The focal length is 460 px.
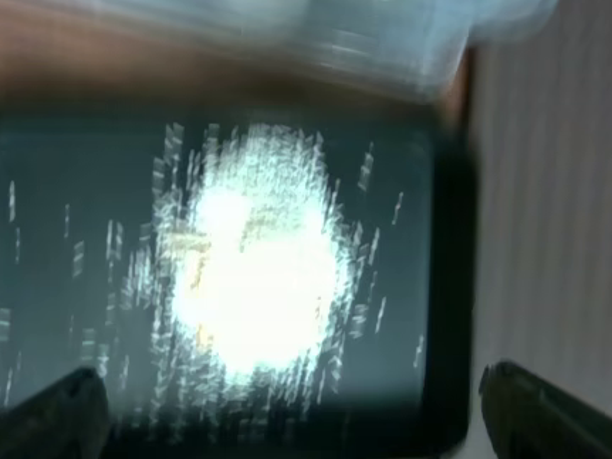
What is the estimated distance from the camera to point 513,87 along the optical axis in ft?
0.929

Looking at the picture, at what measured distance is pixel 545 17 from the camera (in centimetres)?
28.4

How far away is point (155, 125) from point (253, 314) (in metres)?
0.119

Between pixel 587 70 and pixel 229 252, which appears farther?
pixel 587 70

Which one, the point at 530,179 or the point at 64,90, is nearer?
the point at 64,90

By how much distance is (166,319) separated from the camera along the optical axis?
0.847 feet

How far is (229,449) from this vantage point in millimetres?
267

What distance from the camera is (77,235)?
0.248 meters

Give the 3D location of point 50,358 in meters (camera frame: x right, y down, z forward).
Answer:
(-0.142, 0.072, 0.250)

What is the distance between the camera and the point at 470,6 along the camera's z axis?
18.1cm

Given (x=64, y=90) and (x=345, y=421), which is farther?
(x=345, y=421)

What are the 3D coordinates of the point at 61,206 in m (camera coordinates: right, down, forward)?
(-0.133, -0.012, 0.246)

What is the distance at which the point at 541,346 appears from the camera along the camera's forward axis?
297mm

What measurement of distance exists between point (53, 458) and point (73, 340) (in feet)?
0.639

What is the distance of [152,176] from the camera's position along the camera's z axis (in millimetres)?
253

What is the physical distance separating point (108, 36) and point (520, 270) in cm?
27.9

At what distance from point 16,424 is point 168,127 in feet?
0.675

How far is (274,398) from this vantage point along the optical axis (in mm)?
272

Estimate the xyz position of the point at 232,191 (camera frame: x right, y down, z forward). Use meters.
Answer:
(-0.042, -0.022, 0.259)

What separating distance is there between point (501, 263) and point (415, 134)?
0.097m

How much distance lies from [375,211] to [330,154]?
0.141ft
